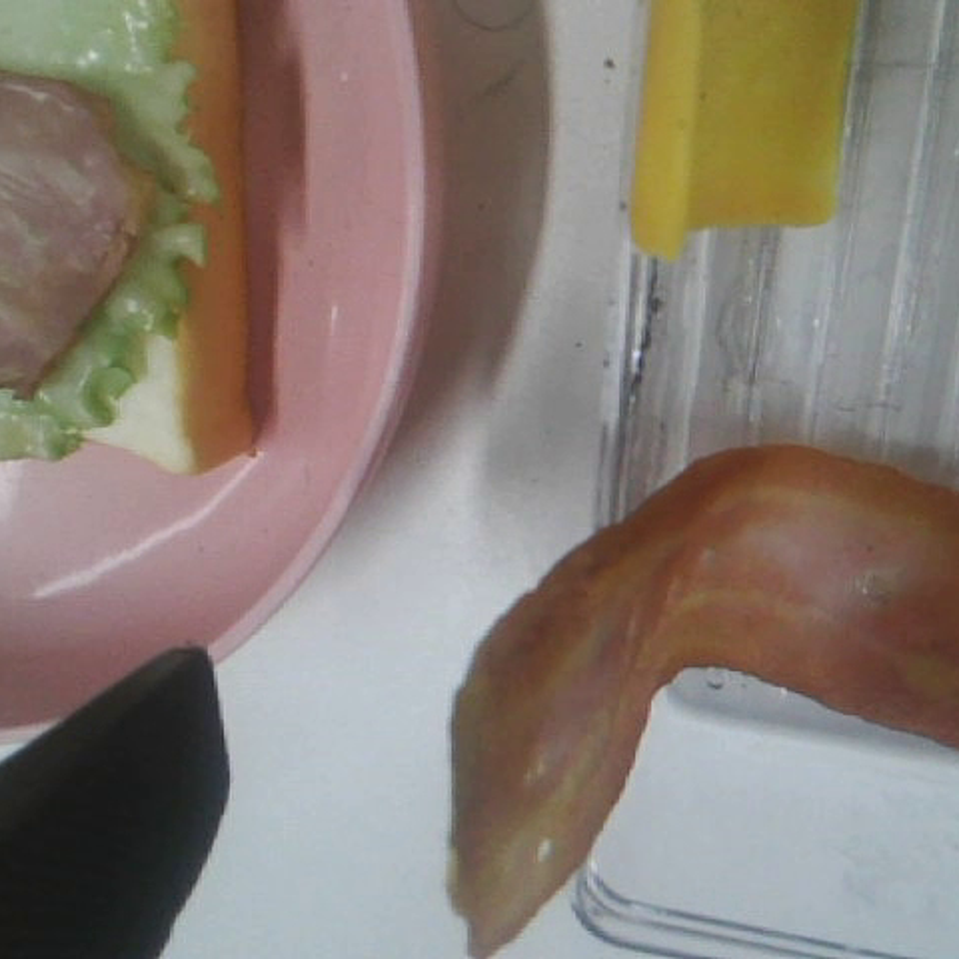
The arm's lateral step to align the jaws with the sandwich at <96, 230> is 0.072m left.
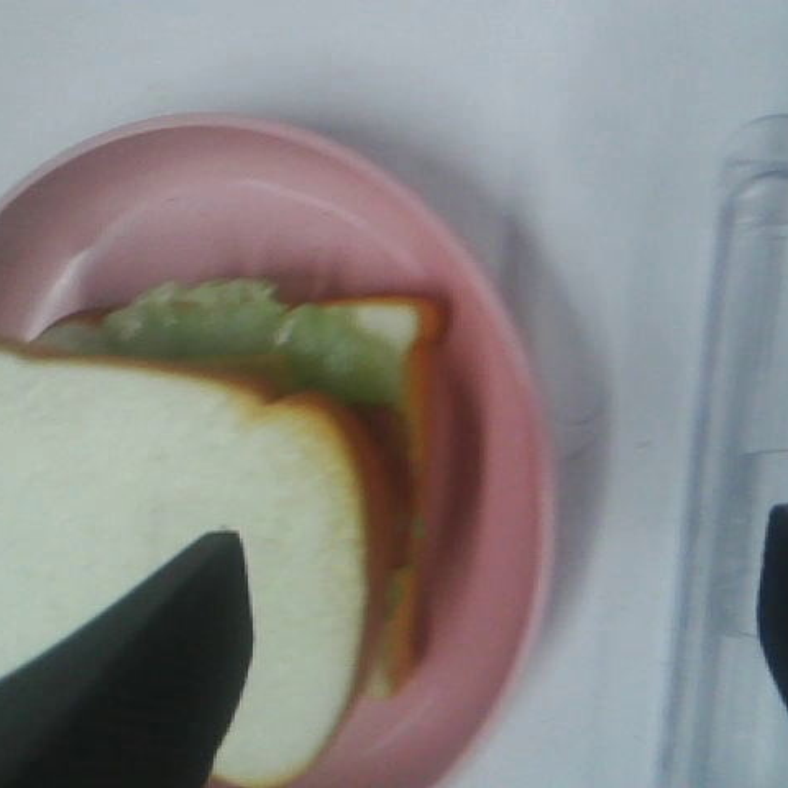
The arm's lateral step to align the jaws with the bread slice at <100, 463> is 0.094m left.
